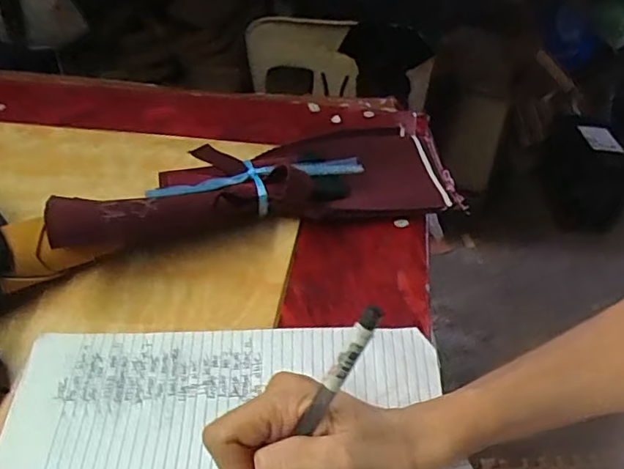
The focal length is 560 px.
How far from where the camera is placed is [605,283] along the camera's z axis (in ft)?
5.566

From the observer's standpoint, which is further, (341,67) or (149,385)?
(341,67)

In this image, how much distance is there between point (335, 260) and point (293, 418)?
0.631 ft

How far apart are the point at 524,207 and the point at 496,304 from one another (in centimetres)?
43.4

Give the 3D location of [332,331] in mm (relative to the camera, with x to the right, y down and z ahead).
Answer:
(13, 61, 349)

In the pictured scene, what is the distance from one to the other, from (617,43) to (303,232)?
6.132 feet

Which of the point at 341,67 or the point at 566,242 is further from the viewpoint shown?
the point at 566,242

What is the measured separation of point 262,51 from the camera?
109.9 cm

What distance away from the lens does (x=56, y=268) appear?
397mm

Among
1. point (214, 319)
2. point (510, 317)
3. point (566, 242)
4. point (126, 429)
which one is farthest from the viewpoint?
point (566, 242)

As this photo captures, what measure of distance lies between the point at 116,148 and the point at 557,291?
1.455 meters

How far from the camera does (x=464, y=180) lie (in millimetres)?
1820

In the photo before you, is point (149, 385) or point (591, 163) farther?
point (591, 163)

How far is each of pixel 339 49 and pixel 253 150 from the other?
0.612 m

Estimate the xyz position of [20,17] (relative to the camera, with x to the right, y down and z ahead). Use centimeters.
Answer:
(-92.3, -68.4, 176.3)

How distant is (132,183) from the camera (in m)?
0.507

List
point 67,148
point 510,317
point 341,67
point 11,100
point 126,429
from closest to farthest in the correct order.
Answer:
point 126,429
point 67,148
point 11,100
point 341,67
point 510,317

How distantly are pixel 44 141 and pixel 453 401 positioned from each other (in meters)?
0.470

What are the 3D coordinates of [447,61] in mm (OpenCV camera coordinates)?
(432, -548, 1771)

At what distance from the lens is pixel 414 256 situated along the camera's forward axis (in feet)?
1.420

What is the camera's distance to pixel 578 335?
0.317m

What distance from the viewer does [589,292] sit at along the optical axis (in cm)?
167.8

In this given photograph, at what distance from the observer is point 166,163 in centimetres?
52.7
